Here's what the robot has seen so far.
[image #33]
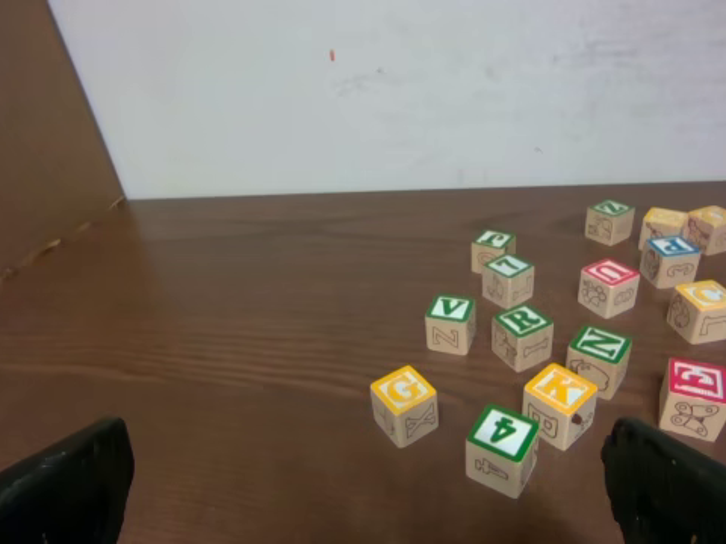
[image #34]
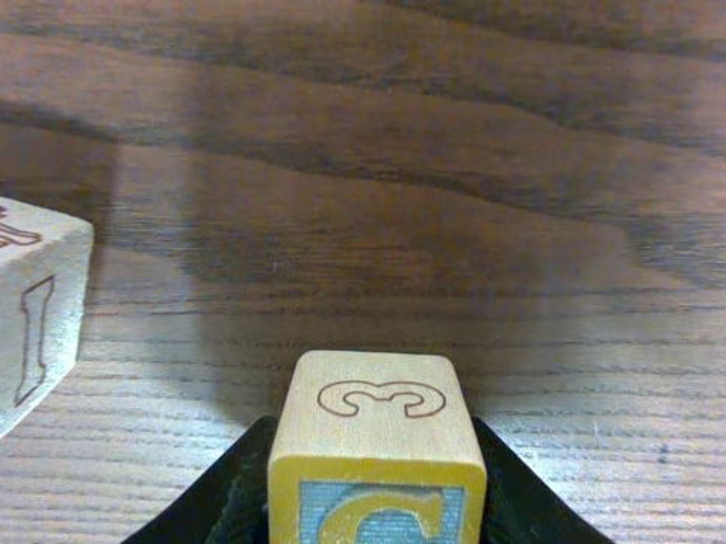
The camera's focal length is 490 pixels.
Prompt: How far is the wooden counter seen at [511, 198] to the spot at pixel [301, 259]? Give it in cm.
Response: 3.8 cm

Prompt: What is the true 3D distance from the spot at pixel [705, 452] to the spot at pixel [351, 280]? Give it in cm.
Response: 8.0 cm

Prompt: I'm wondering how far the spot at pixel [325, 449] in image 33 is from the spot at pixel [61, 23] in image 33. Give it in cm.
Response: 63.9 cm

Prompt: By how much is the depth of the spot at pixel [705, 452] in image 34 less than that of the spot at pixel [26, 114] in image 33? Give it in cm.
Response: 48.4 cm

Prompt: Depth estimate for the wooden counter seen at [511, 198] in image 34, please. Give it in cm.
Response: 8.4 cm

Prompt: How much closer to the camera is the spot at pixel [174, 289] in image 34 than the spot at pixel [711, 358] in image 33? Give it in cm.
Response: 23.1 cm

